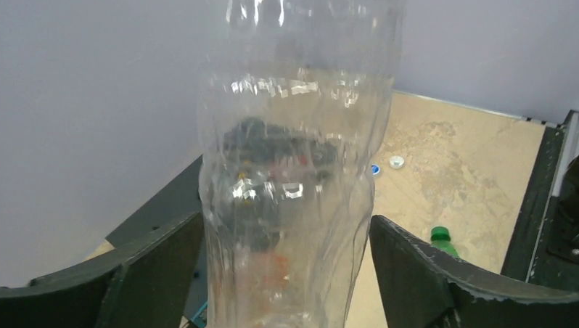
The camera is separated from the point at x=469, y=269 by 0.081m.
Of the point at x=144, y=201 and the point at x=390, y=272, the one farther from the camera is the point at x=144, y=201.
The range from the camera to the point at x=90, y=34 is 0.561m.
